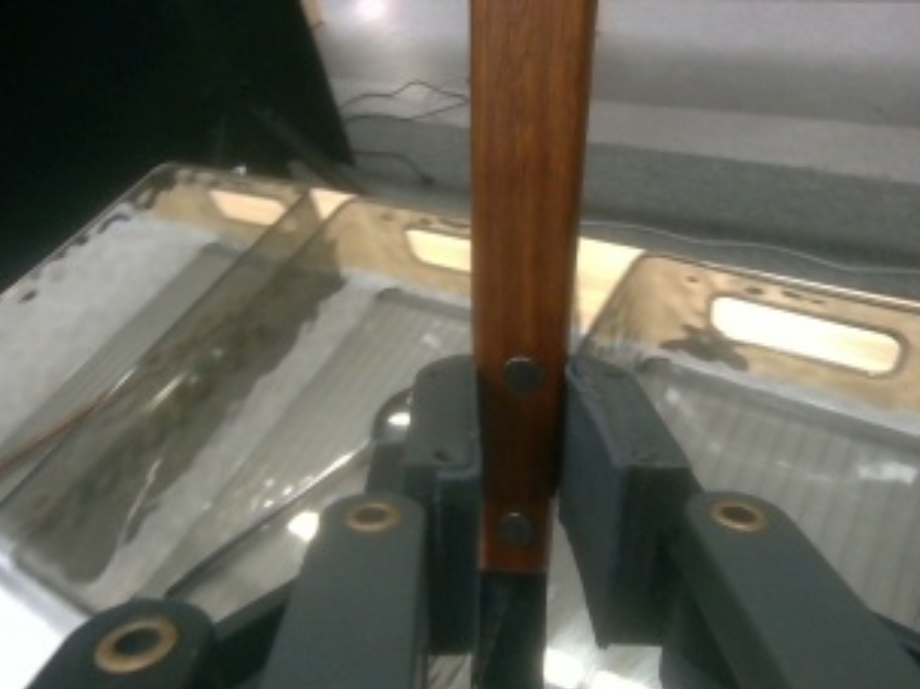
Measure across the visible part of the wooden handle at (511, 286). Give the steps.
Actual size ≈ 1.2 cm
Edge pixels: (475, 286), (572, 286)
Apparent size = 572 - 475 = 97 px
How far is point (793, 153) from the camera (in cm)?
149.2
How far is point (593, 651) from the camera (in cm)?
27.7
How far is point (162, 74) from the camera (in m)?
1.202
